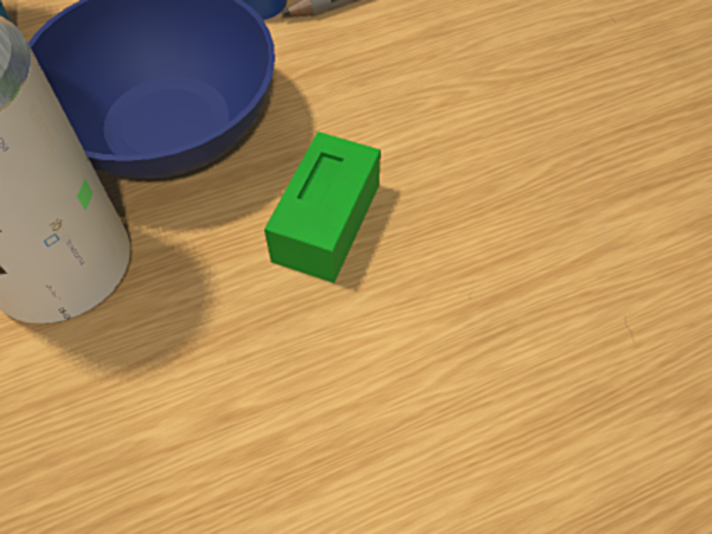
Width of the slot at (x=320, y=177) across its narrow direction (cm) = 1.2
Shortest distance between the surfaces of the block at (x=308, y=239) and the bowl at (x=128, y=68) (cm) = 2.9
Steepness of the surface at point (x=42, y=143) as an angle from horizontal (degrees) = 90
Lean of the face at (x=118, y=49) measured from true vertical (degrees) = 36
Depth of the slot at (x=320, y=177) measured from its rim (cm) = 0.3
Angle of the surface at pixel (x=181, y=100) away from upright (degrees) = 90
